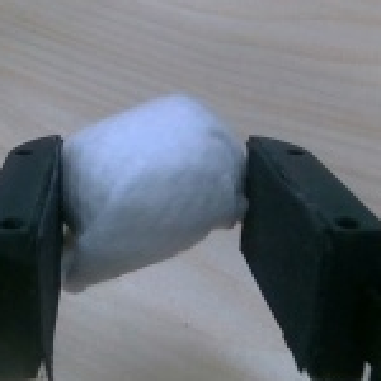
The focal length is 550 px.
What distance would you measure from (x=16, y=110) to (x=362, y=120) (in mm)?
134

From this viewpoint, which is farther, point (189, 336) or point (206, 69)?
point (206, 69)

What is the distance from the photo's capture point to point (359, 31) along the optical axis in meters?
0.23

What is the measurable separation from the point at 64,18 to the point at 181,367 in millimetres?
161

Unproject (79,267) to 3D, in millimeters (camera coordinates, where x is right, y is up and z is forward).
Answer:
(-19, -13, 96)

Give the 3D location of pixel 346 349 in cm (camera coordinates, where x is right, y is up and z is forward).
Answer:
(2.1, -2.2, 8.2)

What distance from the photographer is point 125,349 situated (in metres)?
0.17

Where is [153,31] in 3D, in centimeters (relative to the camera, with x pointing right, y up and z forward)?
(-1.6, 7.0, 23.9)

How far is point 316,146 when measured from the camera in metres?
0.21

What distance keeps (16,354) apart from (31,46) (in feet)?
0.62

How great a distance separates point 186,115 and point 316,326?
0.147 ft

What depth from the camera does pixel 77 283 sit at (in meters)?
0.10

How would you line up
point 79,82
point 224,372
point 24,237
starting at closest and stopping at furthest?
point 24,237 → point 224,372 → point 79,82

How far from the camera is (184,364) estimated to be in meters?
0.17

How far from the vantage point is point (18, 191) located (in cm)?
8.1

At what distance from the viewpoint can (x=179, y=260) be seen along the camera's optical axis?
18.7 centimetres

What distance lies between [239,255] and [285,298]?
0.325 ft

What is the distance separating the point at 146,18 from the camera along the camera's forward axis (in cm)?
24.3

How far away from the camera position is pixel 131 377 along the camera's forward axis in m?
0.17

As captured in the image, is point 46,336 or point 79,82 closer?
point 46,336

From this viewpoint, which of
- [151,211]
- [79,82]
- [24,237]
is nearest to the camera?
[24,237]
